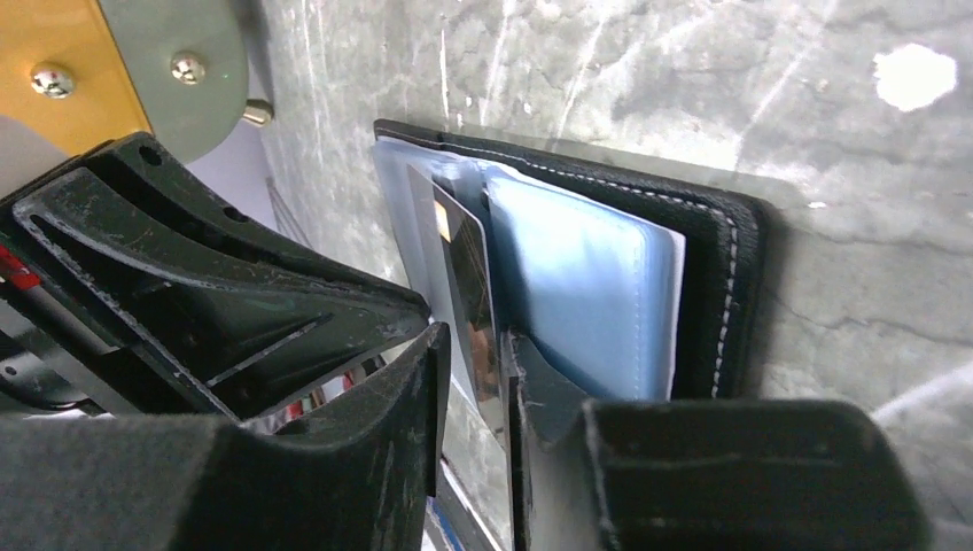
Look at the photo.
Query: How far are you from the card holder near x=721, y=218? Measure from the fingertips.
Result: 88 mm
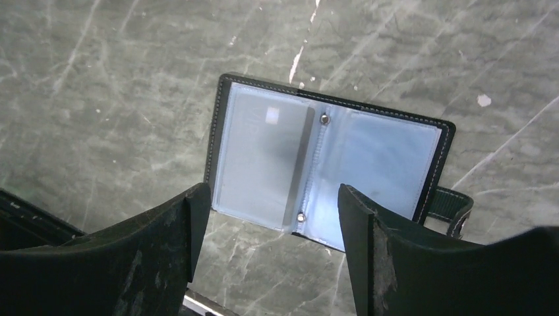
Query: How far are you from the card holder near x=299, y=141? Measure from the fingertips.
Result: 56 mm
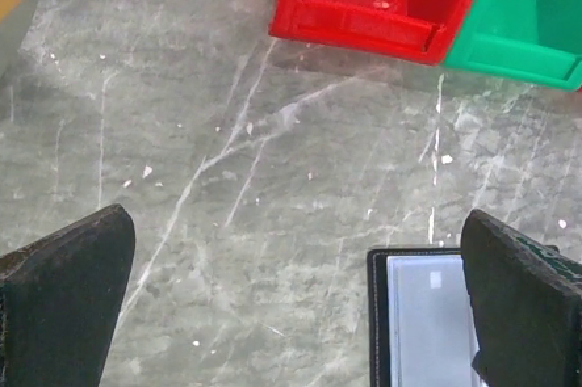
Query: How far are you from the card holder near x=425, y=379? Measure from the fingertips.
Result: 259 mm
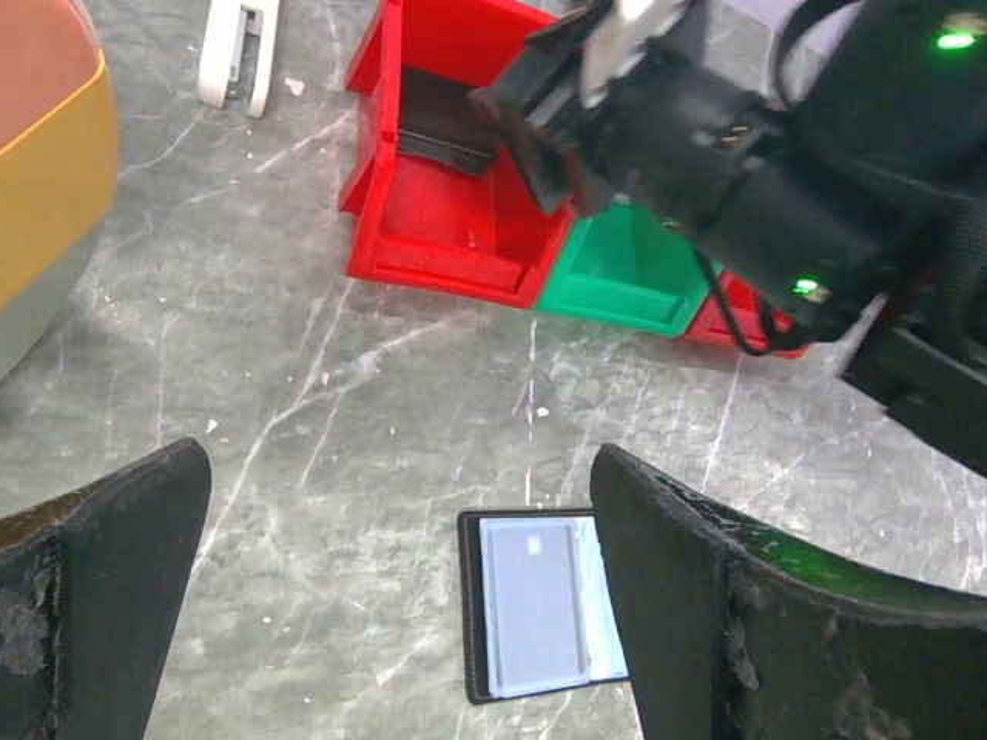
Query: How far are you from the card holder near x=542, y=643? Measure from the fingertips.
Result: 280 mm
